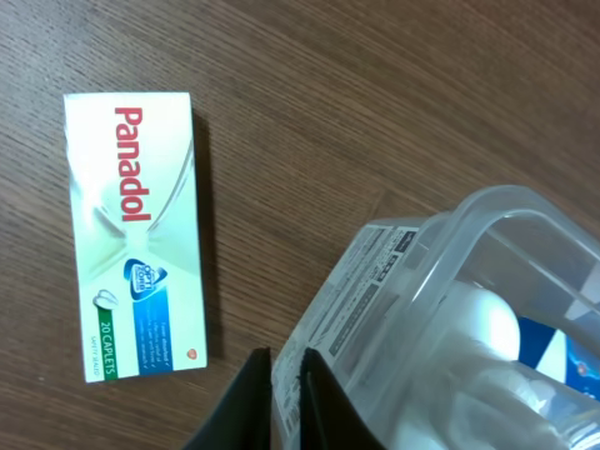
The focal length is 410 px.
**What is the depth value of pixel (x=139, y=71) in cm?**
18.8

**Find the distance between pixel (x=285, y=200) and the camera. [cm]**
20.7

**I want to know how far pixel (x=150, y=25) is from the camera. [cm]**
18.8

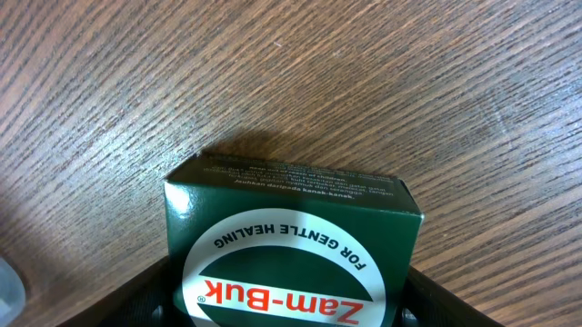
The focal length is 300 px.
**What is the depth value of pixel (x=222, y=195) in cm?**
7.1

**Find the distance between pixel (x=391, y=289) and the camera. [cm]**
7.6

**I want to know how far pixel (x=63, y=54) is from the camera. [cm]**
9.4

